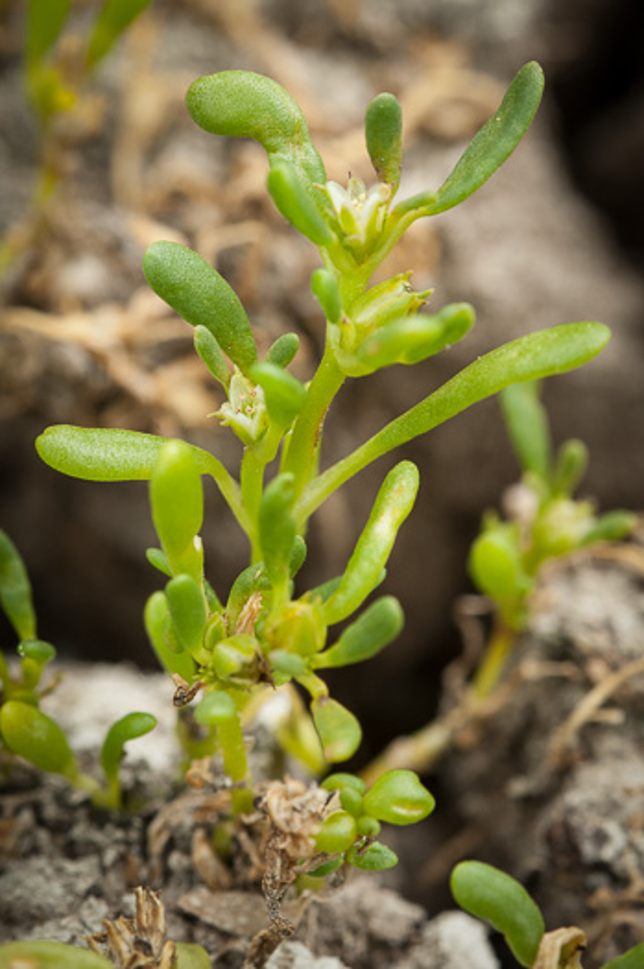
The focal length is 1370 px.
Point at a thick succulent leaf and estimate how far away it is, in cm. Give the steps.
Pixel: (469, 394)
Edges: (296, 512), (598, 323)
Size in pixels = √((598 - 296)² + (512 - 323)²) = 356 px
Real size ≈ 2.0 cm
Distance from the camera = focal length × real size / size in pixels = 1370 × 2.0 / 356 = 7.7 cm
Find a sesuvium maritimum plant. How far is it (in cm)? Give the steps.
Pixel: (292, 445)
Edges: (242, 811), (381, 96)
Size in pixels = √((381 - 242)² + (811 - 96)²) = 728 px
Real size ≈ 4.2 cm
Distance from the camera = focal length × real size / size in pixels = 1370 × 4.2 / 728 = 7.9 cm
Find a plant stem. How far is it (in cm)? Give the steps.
Pixel: (312, 421)
Edges: (305, 519), (327, 344)
Size in pixels = √((327 - 305)² + (519 - 344)²) = 176 px
Real size ≈ 1.0 cm
Distance from the camera = focal length × real size / size in pixels = 1370 × 1.0 / 176 = 7.8 cm
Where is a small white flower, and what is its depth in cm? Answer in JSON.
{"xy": [358, 209], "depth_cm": 7.9}
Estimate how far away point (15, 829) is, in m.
0.092
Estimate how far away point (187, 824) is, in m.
0.093
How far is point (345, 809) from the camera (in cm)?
7.8
